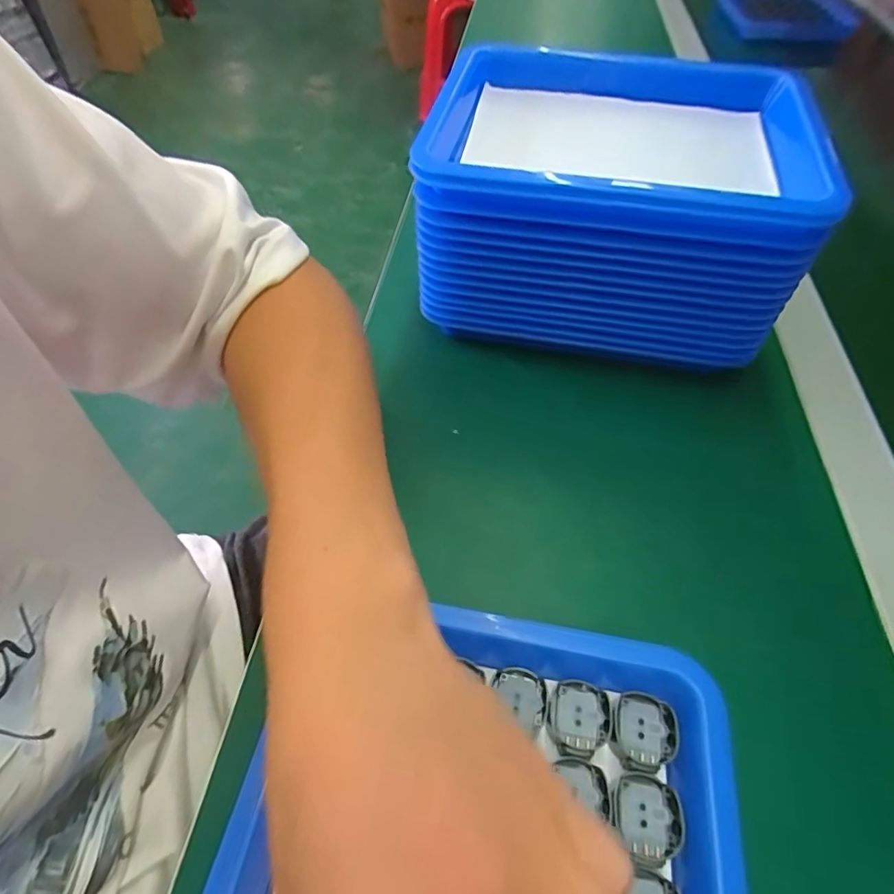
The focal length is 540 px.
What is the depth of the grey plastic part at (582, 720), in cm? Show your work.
Endpoints: (578, 681), (578, 757)
Real size ≈ 3.1 cm
Size in the image = 757 - 681 = 76 px
Depth = focal length × real size / size in the image = 540 × 3.1 / 76 = 22.0 cm
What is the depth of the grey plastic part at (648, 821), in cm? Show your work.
Endpoints: (647, 776), (647, 867)
Real size ≈ 3.4 cm
Size in the image = 867 - 776 = 91 px
Depth = focal length × real size / size in the image = 540 × 3.4 / 91 = 20.2 cm
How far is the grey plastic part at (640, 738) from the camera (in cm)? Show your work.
Endpoints: (644, 694), (644, 772)
Real size ≈ 3.1 cm
Size in the image = 772 - 694 = 78 px
Depth = focal length × real size / size in the image = 540 × 3.1 / 78 = 21.5 cm
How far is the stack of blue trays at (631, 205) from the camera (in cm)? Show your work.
Endpoints: (414, 195), (853, 197)
Real size ≈ 28.8 cm
Size in the image = √((853 - 414)² + (197 - 195)²) = 439 px
Depth = focal length × real size / size in the image = 540 × 28.8 / 439 = 35.4 cm
